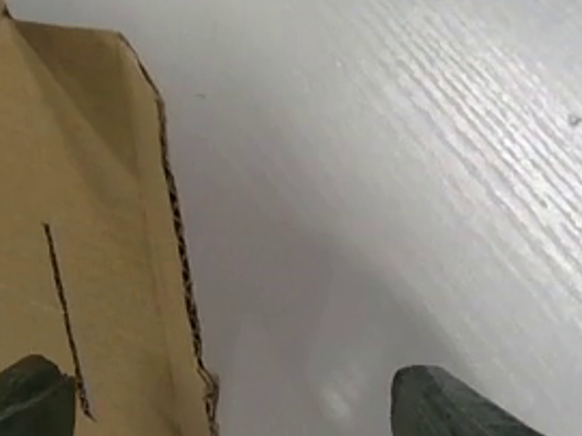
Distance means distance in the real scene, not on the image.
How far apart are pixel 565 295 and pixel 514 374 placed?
2.4cm

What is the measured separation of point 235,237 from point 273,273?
1.8 centimetres

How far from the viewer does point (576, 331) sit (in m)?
0.214

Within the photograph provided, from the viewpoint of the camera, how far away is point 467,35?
0.242 meters

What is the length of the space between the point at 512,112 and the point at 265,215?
0.077 metres

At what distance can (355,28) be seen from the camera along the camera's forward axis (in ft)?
0.842

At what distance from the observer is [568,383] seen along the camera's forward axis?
0.696 ft

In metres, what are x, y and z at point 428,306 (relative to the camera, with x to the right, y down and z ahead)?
(0.037, 0.024, 0.231)

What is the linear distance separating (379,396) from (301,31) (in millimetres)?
113

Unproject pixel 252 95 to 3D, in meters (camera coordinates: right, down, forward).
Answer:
(-0.012, -0.038, 0.267)

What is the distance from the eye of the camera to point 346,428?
23.3cm

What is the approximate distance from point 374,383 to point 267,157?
0.076 meters

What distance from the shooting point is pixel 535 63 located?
0.232m

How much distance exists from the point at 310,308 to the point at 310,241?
2.0 centimetres

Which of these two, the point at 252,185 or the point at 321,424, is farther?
the point at 252,185

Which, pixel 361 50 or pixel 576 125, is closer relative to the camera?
pixel 576 125

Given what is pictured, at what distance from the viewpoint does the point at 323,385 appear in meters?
0.238

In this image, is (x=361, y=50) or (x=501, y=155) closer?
(x=501, y=155)

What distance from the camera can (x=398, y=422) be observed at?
0.149 m

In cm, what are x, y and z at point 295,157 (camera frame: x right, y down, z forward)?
(0.1, -1.8, 25.6)

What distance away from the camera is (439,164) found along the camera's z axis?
0.779 feet
